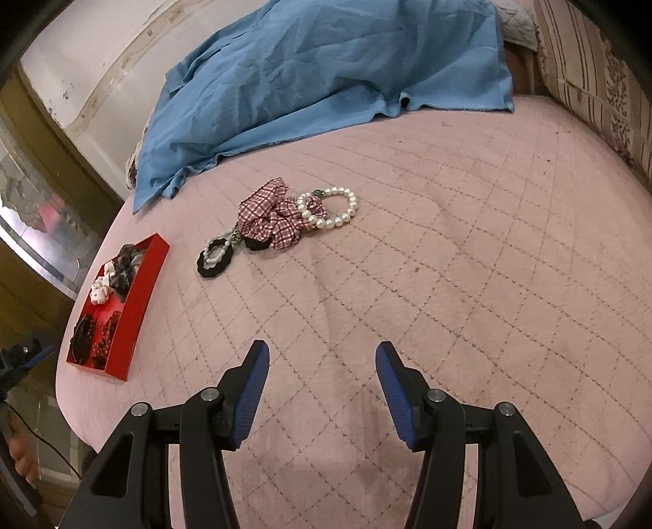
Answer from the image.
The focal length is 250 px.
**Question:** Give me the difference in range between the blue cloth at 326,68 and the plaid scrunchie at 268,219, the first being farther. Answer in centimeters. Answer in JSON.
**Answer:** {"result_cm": 8.7}

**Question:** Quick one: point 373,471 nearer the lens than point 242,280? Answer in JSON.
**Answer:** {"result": true}

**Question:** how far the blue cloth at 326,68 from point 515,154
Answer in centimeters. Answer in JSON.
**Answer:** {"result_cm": 35.3}

